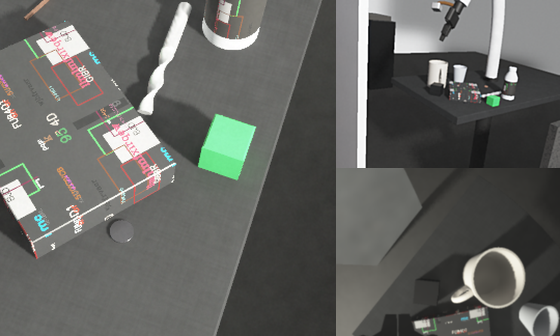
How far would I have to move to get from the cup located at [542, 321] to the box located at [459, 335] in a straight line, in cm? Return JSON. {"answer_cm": 19.1}
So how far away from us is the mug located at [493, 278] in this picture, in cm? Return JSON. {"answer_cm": 33.6}
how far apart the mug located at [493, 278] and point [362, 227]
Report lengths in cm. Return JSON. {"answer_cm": 58.6}
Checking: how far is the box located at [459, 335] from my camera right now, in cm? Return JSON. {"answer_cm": 29.5}
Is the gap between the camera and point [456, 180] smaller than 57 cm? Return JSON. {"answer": false}
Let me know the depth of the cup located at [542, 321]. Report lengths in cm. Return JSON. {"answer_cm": 29.6}
